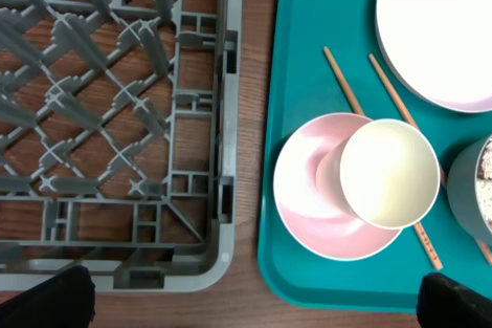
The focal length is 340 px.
In the picture, is the teal tray near (x=298, y=102) further left or further right than the cup near (x=389, y=173)? Left
Identify the direction, left or right, in which the chopsticks near (x=341, y=81) must move to be horizontally centred in the picture. Left
Moving the cup near (x=389, y=173) toward the chopsticks near (x=341, y=81): up or down, as seen in the picture? Up
Does the cup near (x=389, y=173) come in narrower than 11 centimeters? (yes/no) Yes
In this photo, which way must the teal tray near (x=298, y=102) travel vertically to reach the cup near (x=389, y=173): up or down? Down
